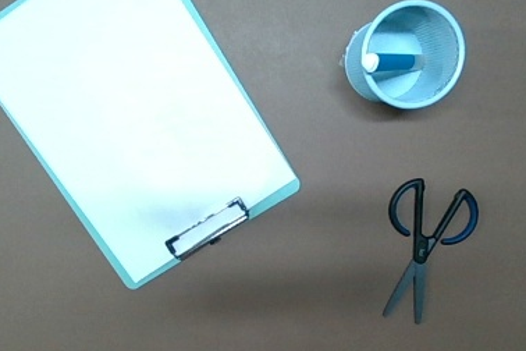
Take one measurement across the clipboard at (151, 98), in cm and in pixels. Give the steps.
True span ~ 22.2 cm
Endpoints: (46, 169), (222, 52)
Span in the image = sqrt((222 - 46)**2 + (169 - 52)**2) = 211 px
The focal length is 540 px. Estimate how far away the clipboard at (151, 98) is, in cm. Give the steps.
Depth = focal length * true span / span in the image = 540 * 22.2 / 211 = 56.8 cm
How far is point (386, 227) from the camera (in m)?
0.591
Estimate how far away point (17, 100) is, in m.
0.551
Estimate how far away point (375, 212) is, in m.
0.587
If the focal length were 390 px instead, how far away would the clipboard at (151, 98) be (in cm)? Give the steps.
Depth = focal length * true span / span in the image = 390 * 22.2 / 211 = 41.0 cm
